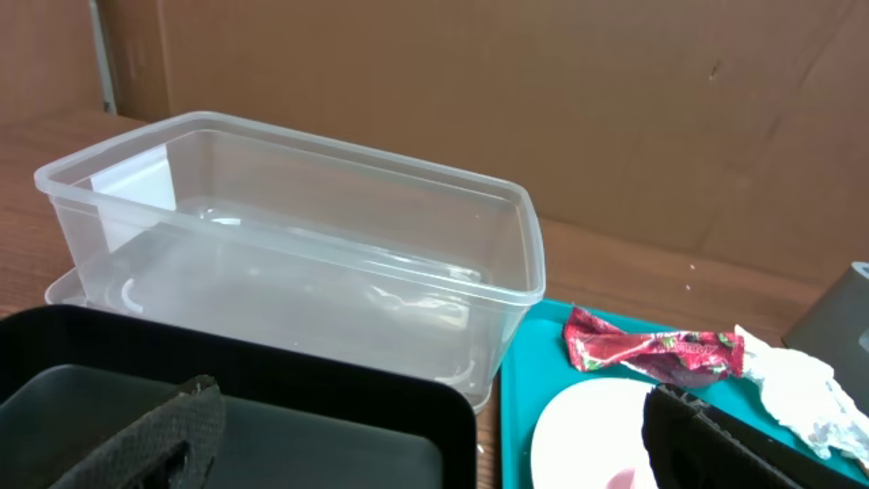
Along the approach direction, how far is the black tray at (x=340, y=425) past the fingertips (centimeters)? Approx. 12.4 cm.
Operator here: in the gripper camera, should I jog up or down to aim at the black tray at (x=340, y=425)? Down, toward the black tray at (x=340, y=425).
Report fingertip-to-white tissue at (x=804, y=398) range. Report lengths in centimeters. It's 39.2 cm.
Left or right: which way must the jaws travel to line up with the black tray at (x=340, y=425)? The black tray at (x=340, y=425)? left.
